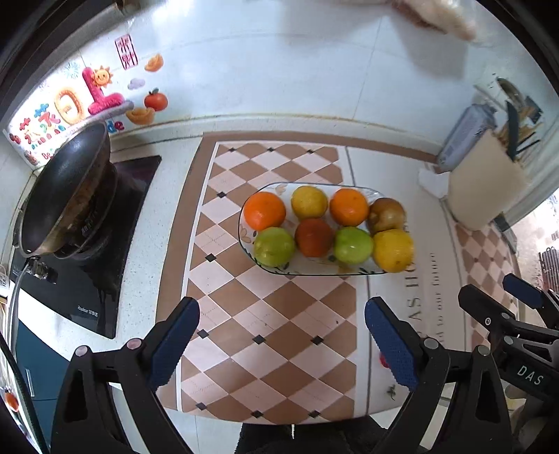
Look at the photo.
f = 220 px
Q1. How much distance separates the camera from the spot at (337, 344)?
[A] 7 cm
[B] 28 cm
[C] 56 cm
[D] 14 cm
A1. [B] 28 cm

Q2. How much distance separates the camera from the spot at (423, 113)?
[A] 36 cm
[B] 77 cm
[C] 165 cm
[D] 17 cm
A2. [A] 36 cm

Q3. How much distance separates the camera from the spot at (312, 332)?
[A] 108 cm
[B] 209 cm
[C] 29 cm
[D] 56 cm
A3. [C] 29 cm

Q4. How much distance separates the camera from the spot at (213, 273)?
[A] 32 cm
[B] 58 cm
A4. [A] 32 cm

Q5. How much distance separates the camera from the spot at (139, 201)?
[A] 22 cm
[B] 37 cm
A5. [B] 37 cm

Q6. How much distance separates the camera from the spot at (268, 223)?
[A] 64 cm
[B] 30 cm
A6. [B] 30 cm

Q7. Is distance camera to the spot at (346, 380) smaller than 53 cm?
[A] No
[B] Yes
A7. [B] Yes

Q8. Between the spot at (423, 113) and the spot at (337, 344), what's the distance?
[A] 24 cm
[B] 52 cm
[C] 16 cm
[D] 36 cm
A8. [B] 52 cm

